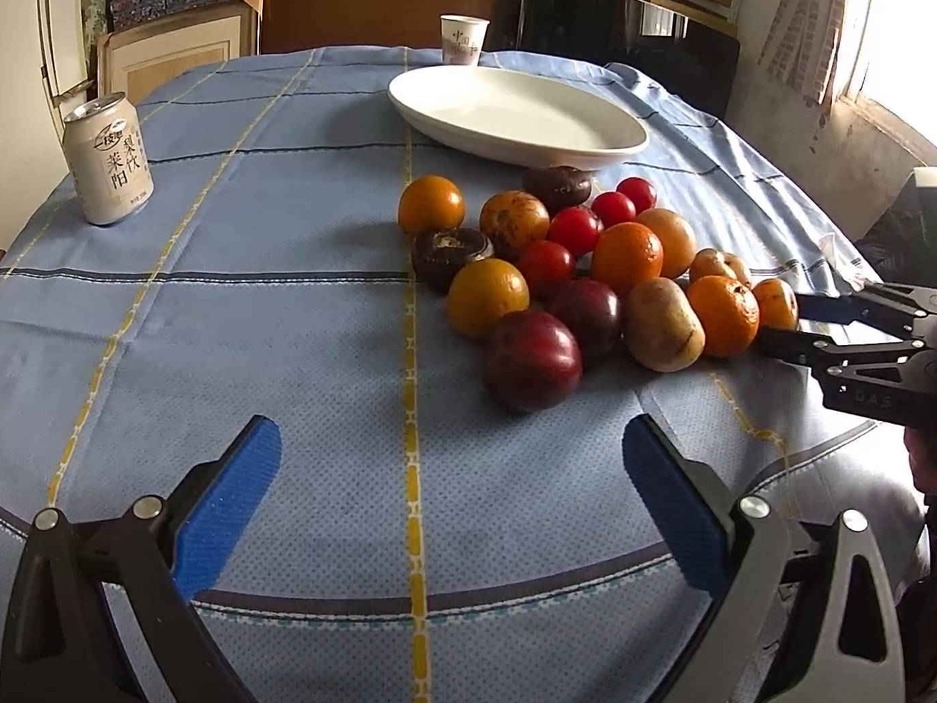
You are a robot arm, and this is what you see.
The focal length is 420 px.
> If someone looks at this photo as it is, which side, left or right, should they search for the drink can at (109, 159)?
left
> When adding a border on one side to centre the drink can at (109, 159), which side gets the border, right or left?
left
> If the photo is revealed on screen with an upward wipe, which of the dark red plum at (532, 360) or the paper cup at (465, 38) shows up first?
the dark red plum
